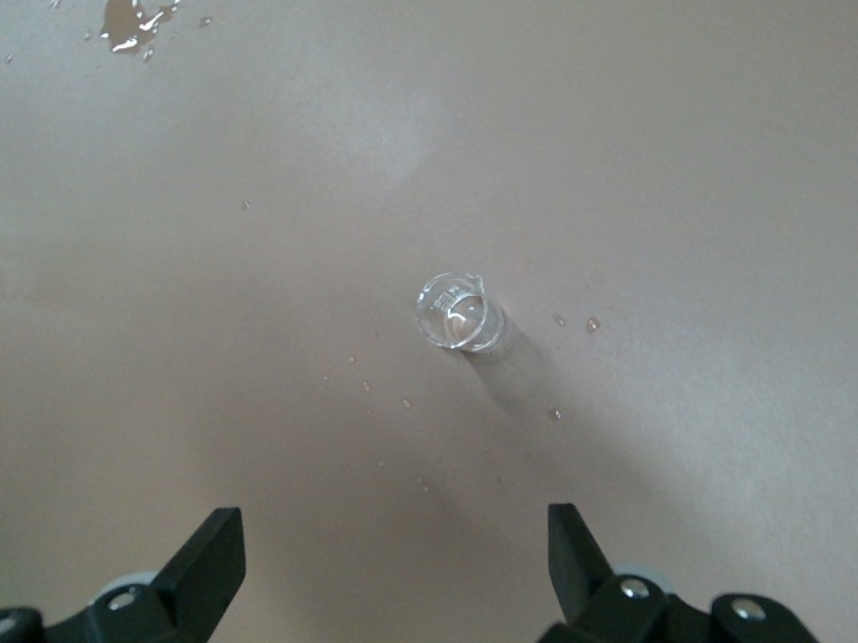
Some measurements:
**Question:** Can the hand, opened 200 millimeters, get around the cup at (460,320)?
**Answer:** Yes.

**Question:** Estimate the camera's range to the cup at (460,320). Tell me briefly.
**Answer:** Depth: 398 millimeters.

